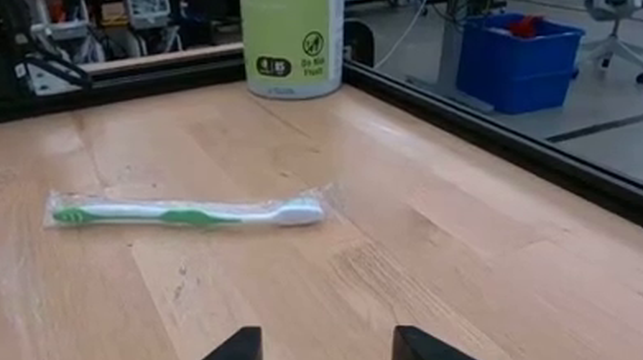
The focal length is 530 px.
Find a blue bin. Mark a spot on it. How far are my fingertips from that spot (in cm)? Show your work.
Where the fingertips would meet: pixel (326, 345), depth ≈ 10.9 cm
Blue bin: pixel (515, 71), depth ≈ 252.4 cm
Ahead = object depth − fingertip depth = 252.4 − 10.9 = 241.5 cm
Right of the fingertips ≈ 114.0 cm
Down from the fingertips ≈ -89.6 cm
Distance = √(ahead² + right² + down²) = √(241.5² + 114.0² + (-89.6)²) = 281.7 cm
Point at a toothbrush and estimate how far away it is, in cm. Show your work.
Position in the image: (293, 212)
Opposite edges: (53, 217), (323, 211)
Apparent size = √((323 − 53)² + (217 − 211)²) = 270 px
Physical size ≈ 18.7 cm
Depth = focal length × physical size / apparent size = 530 × 18.7 / 270 = 36.7 cm
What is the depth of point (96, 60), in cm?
195.2
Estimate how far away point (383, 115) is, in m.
0.52
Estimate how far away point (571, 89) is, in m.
2.98
